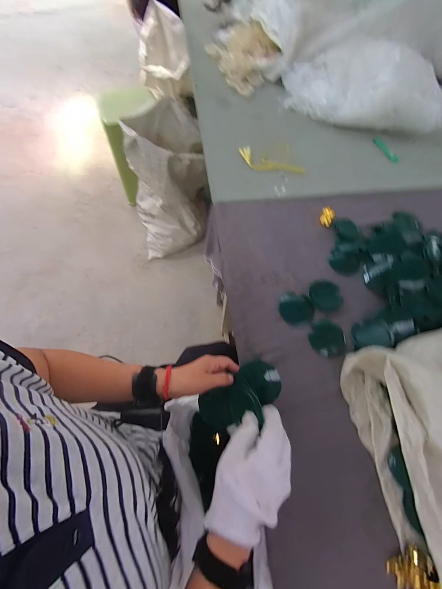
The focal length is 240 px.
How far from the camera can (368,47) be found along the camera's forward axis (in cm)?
70.7

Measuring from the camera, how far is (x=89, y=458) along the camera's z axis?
22.5cm

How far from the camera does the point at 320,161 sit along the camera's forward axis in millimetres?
896

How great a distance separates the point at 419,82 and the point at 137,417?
44.27 inches

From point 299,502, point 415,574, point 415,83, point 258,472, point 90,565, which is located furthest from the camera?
point 415,83

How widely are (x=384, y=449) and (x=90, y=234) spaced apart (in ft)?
5.458

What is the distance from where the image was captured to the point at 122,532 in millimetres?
223

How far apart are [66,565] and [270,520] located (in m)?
0.206

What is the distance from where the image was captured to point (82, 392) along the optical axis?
363 millimetres

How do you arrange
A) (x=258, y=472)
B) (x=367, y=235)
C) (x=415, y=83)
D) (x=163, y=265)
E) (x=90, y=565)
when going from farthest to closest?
(x=163, y=265), (x=415, y=83), (x=367, y=235), (x=258, y=472), (x=90, y=565)

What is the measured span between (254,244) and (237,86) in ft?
2.384

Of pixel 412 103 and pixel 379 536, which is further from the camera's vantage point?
pixel 412 103

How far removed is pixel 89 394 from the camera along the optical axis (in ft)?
1.199

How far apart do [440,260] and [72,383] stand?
0.743m

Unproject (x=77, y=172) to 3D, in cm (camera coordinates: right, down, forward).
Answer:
(-96.6, -82.3, 158.8)

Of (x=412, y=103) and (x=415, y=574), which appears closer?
(x=415, y=574)

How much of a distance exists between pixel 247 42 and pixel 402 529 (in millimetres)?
1478

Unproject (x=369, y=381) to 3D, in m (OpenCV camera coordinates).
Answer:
(0.279, 0.163, 0.442)

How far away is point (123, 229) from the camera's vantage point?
4.721 feet

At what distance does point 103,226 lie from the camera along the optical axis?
1.466 m

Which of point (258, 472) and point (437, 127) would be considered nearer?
point (258, 472)

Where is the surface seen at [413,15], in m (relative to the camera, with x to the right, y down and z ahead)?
(0.694, -1.006, 0.852)

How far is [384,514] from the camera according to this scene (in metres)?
0.387
